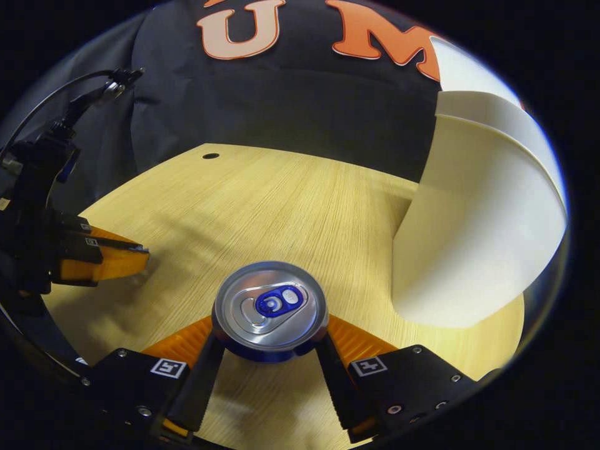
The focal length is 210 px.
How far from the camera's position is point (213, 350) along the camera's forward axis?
0.088 m

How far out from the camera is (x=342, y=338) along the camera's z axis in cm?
10.3

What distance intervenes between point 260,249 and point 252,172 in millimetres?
249

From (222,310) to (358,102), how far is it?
1.751ft

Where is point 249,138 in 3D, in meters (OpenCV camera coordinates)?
(-0.144, -0.300, 0.546)

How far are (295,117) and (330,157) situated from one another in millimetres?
161

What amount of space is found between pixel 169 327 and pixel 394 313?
0.773ft

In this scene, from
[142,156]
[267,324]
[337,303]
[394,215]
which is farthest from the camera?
[142,156]

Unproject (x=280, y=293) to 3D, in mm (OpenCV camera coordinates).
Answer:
(-10, 42, 104)

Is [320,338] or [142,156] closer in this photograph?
[320,338]

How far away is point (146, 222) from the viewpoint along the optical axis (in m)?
0.247

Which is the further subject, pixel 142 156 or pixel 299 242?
pixel 142 156

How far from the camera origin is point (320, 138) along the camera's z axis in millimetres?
509

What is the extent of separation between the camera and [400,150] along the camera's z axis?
0.458 m

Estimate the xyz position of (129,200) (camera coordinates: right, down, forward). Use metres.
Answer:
(-0.330, -0.060, 0.287)

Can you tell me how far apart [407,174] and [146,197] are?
25.16 inches

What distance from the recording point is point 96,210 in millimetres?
247

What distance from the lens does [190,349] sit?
0.078 metres

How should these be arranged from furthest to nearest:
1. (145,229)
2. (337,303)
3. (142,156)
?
(142,156)
(145,229)
(337,303)

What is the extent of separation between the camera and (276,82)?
0.405 metres

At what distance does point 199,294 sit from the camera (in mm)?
176

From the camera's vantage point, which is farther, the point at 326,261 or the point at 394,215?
the point at 394,215

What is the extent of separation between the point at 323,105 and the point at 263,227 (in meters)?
0.402
